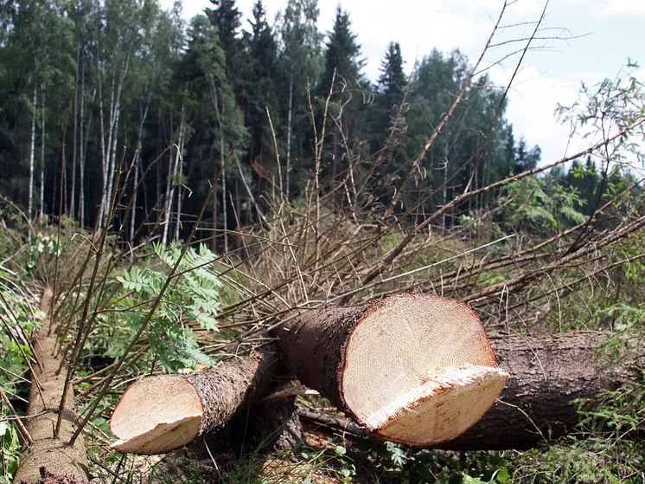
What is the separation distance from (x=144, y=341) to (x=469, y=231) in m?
4.93

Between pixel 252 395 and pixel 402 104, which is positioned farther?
pixel 402 104

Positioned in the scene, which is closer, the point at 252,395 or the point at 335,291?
the point at 252,395

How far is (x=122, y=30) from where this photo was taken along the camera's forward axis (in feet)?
64.3

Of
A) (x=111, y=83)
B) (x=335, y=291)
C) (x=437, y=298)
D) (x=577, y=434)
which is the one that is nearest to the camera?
(x=437, y=298)

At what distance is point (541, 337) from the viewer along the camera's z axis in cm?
255

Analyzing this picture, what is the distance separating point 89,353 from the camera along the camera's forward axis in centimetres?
302

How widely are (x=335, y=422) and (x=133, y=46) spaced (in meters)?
20.6

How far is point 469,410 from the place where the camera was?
71.4 inches

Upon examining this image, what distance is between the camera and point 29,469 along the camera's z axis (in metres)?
1.48

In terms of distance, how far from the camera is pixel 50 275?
4281 millimetres

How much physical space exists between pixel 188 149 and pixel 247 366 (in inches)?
837

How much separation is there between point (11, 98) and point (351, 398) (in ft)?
68.7

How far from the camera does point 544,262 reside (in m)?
3.68

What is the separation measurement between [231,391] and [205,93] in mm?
20344

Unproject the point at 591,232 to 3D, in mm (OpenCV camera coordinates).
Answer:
(1657, -59, 3035)

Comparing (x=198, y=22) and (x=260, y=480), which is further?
(x=198, y=22)

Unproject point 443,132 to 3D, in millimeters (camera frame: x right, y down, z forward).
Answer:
(698, -635, 2854)

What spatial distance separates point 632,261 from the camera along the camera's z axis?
117 inches

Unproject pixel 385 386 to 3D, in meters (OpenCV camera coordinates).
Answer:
(0.22, 0.50, 1.70)

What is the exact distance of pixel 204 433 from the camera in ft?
6.31

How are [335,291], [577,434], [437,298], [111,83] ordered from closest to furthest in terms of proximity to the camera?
[437,298], [577,434], [335,291], [111,83]

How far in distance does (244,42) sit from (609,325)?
2424 cm
